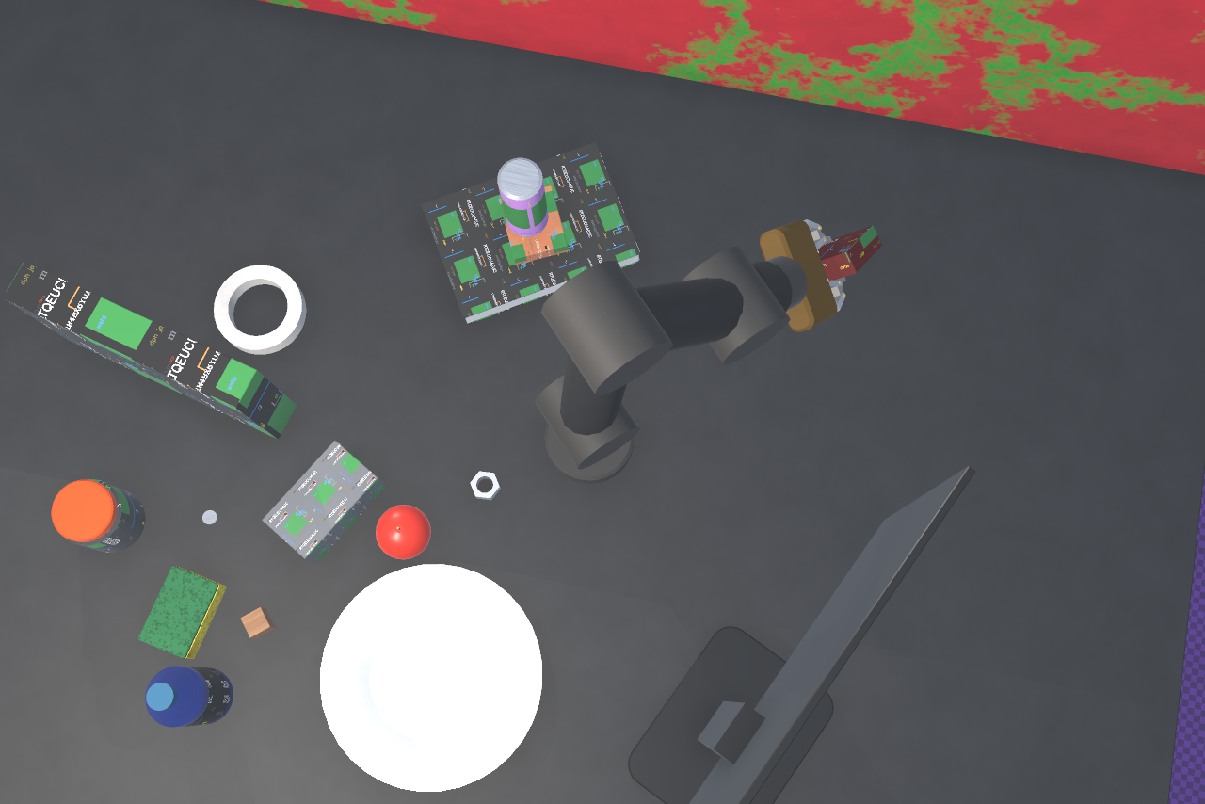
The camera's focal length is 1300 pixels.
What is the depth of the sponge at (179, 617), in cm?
152.2
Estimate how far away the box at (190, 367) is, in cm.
147.7
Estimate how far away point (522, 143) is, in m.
1.729
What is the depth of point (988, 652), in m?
1.578
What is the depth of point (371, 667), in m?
1.579
